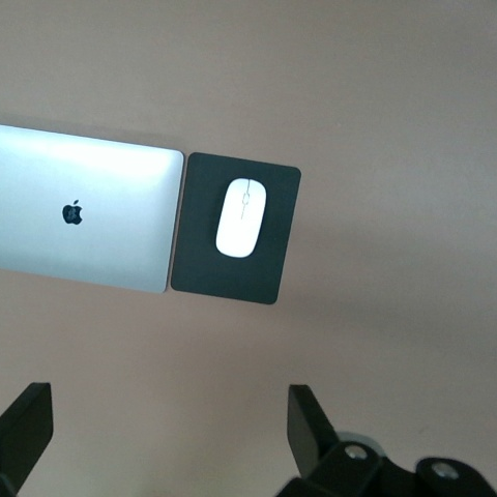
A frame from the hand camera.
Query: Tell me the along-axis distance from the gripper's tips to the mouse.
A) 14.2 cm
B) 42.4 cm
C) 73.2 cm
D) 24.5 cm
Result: B
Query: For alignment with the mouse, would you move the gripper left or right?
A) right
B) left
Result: A
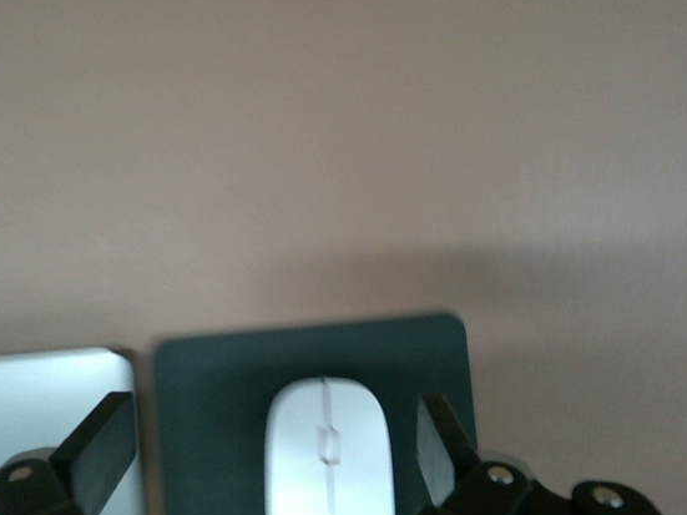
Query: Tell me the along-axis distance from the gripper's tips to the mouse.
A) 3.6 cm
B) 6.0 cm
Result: B
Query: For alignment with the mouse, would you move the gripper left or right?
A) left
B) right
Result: B
